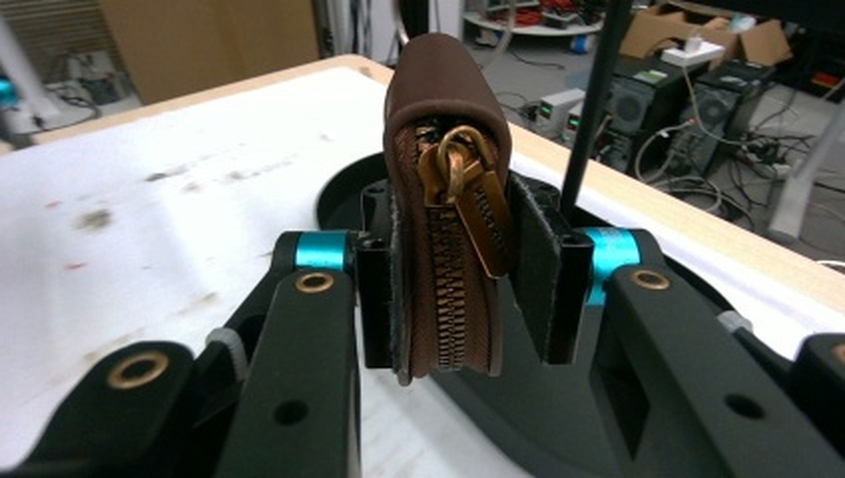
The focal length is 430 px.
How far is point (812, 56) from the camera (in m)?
1.950
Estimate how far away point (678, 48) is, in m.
1.442
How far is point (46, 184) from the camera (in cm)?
38.3
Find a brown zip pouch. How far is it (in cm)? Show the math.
Position in the image: (447, 134)
Edge pixels: (395, 210), (504, 204)
Apparent size = sqrt((504 - 395)**2 + (210 - 204)**2) = 109 px
True size ~ 2.6 cm
Depth = focal length * true size / apparent size = 430 * 2.6 / 109 = 10.3 cm
